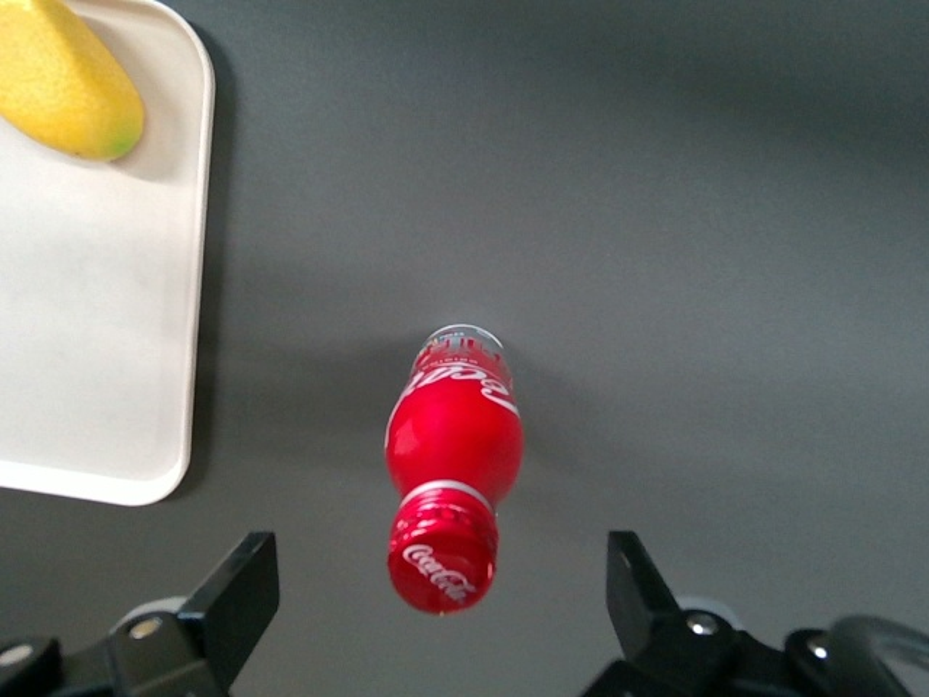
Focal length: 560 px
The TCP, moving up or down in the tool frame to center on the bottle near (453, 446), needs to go 2.0 cm up.
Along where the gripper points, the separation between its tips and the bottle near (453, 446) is 2.2 cm.
